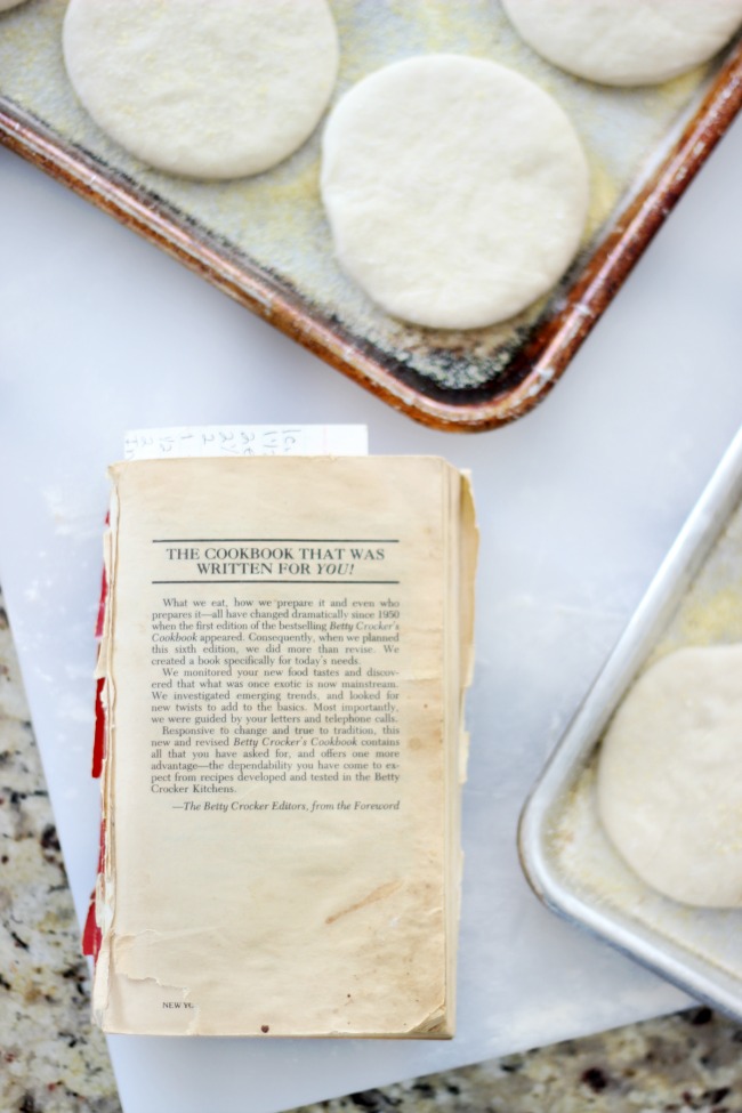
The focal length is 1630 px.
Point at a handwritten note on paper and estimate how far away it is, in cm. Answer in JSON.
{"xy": [247, 441], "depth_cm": 52.8}
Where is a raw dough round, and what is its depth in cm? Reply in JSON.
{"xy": [452, 190], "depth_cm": 50.6}
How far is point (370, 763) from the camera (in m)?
0.504
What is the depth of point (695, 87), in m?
0.512
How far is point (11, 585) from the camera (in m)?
0.539
